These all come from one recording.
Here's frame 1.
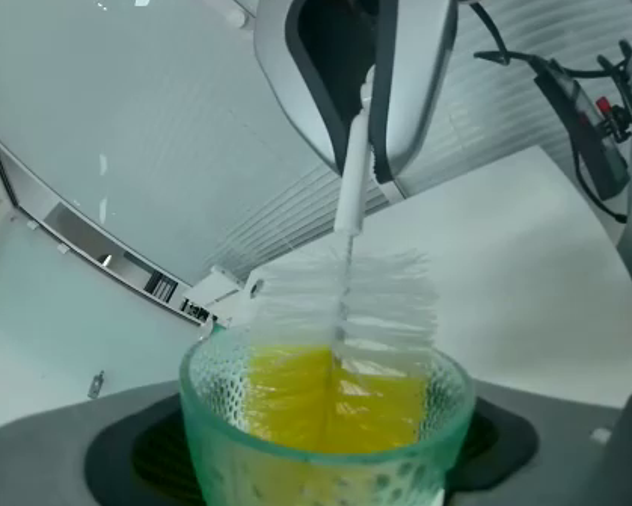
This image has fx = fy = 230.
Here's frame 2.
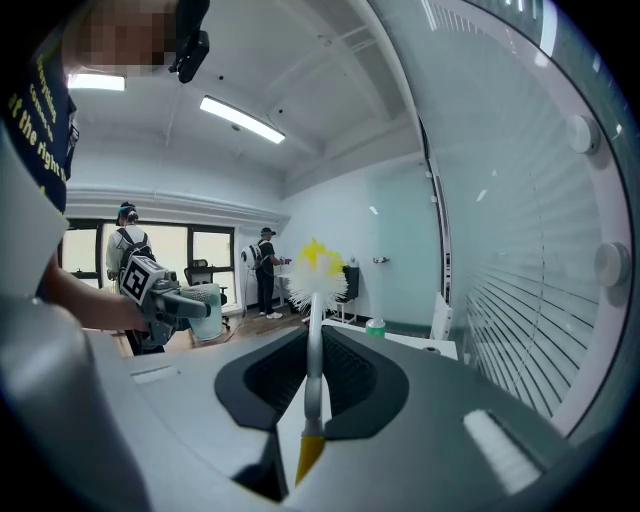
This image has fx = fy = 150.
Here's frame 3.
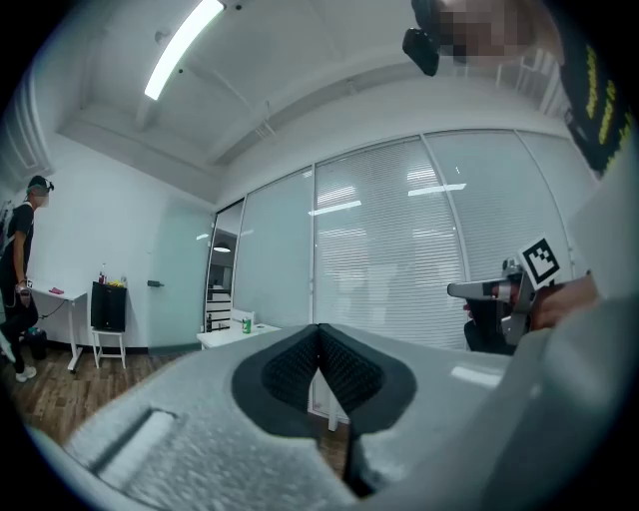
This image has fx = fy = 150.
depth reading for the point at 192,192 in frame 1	61.0 centimeters
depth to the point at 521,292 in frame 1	20.1 centimeters
